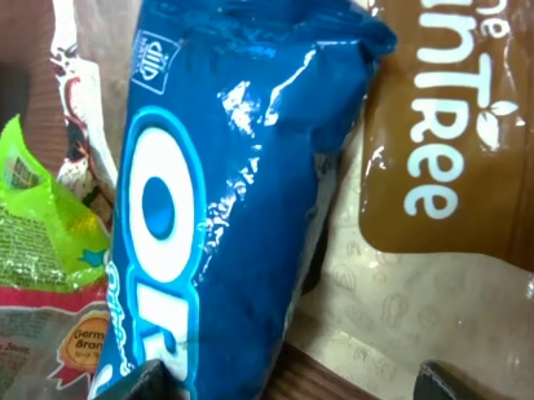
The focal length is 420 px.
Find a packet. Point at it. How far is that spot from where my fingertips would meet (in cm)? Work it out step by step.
Where the fingertips would meet: at (287, 385), depth ≈ 9.5 cm
Packet: at (254, 69), depth ≈ 7.4 cm
Forward = object depth - fingertip depth = 7.4 - 9.5 = -2.1 cm
Right of the fingertips ≈ -0.6 cm
Down from the fingertips ≈ -6.4 cm
Distance = sqrt(forward^2 + right^2 + down^2) = sqrt((-2.1)^2 + (-0.6)^2 + (-6.4)^2) = 6.8 cm
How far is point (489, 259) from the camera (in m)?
0.09
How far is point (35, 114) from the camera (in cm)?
29.0
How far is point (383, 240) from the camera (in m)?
0.10
